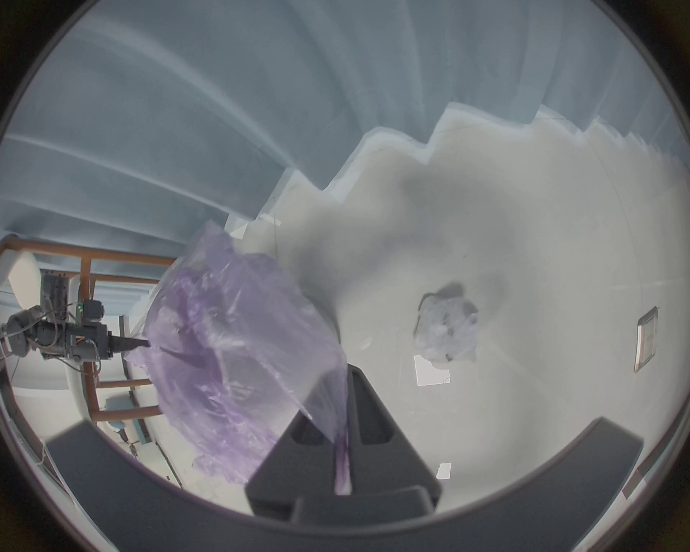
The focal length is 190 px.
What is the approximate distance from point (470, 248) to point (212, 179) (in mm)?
464

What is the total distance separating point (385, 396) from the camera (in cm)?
28.9

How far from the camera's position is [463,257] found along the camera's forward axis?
0.258 meters

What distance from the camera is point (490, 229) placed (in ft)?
0.787

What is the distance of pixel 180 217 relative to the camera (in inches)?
13.74

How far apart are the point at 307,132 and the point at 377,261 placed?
234 millimetres

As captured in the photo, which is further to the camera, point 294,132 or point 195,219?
point 195,219

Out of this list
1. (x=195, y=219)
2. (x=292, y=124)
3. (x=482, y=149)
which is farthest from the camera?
(x=195, y=219)

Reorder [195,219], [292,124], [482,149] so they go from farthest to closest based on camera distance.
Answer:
[195,219]
[482,149]
[292,124]

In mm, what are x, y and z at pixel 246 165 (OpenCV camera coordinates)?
(-193, -224, 310)

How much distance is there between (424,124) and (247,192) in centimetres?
35.4

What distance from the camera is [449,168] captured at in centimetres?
27.1

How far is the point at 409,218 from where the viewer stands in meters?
0.300

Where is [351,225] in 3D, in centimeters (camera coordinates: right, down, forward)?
(1.4, -9.8, 34.5)

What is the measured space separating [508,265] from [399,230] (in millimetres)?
187

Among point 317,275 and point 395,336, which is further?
point 317,275

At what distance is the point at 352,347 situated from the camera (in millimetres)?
329

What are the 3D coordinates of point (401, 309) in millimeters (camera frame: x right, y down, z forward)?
(96, 53, 296)

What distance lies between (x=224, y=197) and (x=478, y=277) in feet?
1.570

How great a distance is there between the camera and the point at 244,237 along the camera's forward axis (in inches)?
18.66

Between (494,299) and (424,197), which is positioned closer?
(494,299)

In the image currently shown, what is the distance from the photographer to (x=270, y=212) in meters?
0.440

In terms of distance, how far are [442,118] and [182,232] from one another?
0.648 meters
